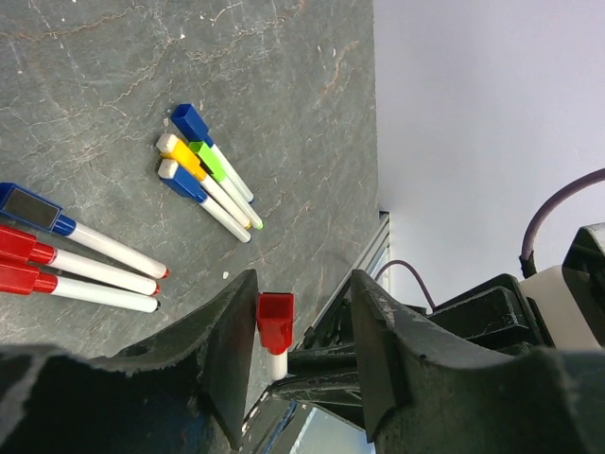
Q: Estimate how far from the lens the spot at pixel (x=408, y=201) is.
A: 76.0 cm
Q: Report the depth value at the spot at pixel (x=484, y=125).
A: 63.8 cm
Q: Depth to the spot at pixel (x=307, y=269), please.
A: 45.4 cm
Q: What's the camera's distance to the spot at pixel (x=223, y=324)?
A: 8.8 cm
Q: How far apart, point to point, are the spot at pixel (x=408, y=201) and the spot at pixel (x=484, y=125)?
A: 20.2 cm
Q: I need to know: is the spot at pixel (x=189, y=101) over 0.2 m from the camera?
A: yes
